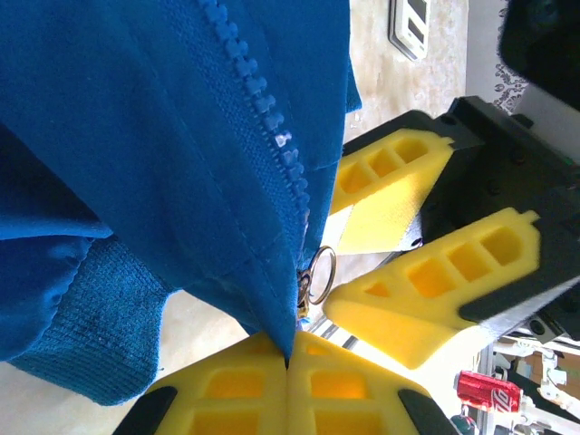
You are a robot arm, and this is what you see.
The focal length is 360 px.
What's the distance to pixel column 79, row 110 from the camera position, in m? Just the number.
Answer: 0.073
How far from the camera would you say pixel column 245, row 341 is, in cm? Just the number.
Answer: 8.4
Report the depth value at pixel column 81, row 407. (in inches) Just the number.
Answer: 5.2
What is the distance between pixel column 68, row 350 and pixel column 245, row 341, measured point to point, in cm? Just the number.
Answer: 5.7
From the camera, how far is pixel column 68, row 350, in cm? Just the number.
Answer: 10.2
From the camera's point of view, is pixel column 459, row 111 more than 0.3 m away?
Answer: no
